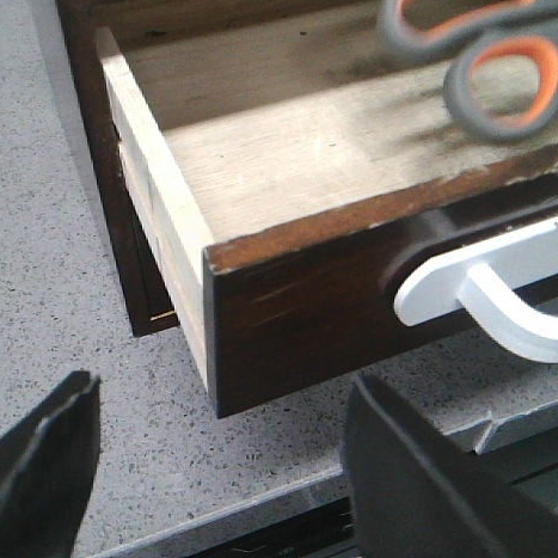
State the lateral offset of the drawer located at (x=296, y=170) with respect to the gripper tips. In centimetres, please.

3.6 centimetres to the right

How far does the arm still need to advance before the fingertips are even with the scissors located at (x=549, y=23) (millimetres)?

147 millimetres

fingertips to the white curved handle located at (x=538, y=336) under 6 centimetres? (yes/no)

no

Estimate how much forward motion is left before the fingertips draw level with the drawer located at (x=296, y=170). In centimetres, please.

16.4 centimetres

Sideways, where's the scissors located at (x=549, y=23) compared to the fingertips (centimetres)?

12.8 centimetres to the right

